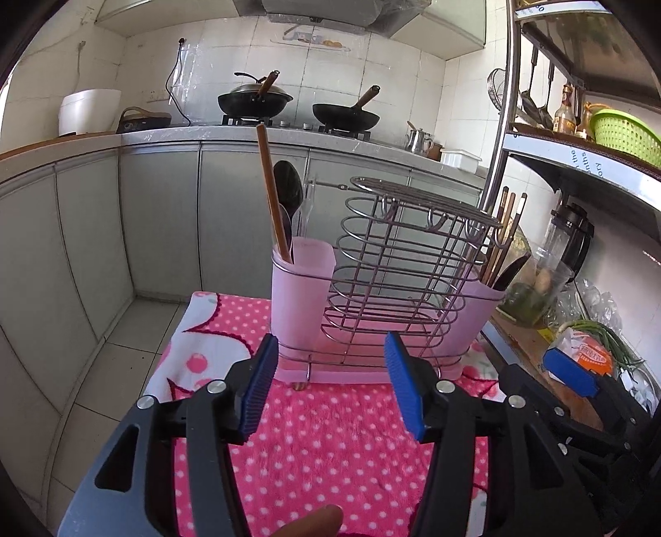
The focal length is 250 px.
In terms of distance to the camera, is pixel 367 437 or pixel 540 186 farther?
pixel 540 186

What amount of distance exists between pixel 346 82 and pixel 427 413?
1540mm

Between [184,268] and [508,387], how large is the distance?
110.4cm

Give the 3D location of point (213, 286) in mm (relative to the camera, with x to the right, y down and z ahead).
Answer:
(-504, 62, 1011)

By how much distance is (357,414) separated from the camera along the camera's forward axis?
26.7cm

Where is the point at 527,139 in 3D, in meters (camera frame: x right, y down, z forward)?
(0.401, -0.273, 0.348)

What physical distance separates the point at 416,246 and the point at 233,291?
0.806 m

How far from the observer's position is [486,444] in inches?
8.93

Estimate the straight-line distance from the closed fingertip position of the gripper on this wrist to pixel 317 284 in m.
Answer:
0.101

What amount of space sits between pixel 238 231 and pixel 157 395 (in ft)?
2.530

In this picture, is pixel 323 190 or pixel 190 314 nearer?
pixel 190 314

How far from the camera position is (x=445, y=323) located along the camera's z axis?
0.866ft

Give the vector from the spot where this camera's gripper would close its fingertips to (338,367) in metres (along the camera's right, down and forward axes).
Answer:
(0.009, 0.076, 0.153)

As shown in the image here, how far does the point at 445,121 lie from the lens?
47.59 inches

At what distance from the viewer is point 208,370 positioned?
0.279m

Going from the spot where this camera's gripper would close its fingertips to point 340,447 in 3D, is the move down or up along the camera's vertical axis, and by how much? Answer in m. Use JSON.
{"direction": "down", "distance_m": 0.150}

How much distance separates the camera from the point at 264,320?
381 mm

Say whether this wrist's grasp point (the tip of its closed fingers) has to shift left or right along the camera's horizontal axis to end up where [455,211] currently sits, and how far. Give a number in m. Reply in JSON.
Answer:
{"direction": "right", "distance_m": 0.103}

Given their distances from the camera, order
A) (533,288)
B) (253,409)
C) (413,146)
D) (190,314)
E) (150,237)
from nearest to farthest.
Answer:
(253,409) < (190,314) < (533,288) < (150,237) < (413,146)

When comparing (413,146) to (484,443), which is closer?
(484,443)

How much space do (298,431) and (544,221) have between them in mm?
947

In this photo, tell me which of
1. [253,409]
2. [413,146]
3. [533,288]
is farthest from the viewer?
[413,146]

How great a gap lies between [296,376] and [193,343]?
0.515 feet

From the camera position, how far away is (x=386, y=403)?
0.284 meters

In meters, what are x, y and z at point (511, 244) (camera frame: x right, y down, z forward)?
(0.382, -0.059, 0.439)

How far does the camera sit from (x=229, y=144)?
74.9cm

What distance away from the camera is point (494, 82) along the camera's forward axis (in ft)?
1.293
